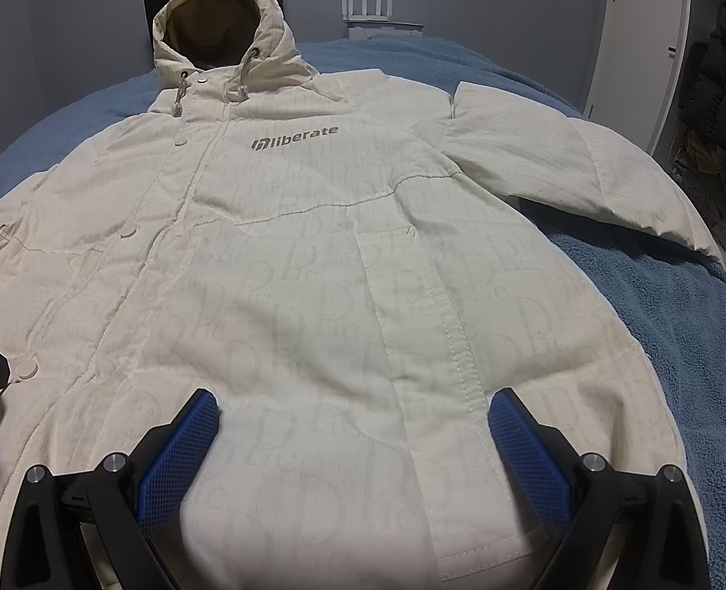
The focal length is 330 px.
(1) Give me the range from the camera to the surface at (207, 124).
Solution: approx. 12.8 inches
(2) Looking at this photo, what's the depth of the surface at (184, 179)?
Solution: approx. 10.2 inches
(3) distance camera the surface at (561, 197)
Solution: approx. 8.0 inches
